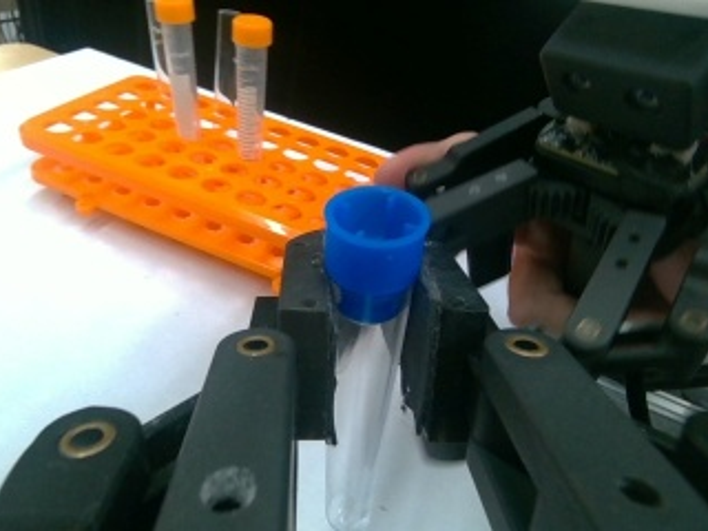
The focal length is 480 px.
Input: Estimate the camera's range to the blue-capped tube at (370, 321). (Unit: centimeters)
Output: 9.0 centimeters
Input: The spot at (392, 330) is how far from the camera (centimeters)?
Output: 9.2 centimeters
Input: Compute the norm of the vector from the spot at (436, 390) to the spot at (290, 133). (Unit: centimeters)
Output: 28.6 centimeters
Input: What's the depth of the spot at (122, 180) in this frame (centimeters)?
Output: 27.1 centimeters
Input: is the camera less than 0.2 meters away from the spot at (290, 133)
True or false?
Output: False
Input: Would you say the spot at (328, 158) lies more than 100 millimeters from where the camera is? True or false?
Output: True
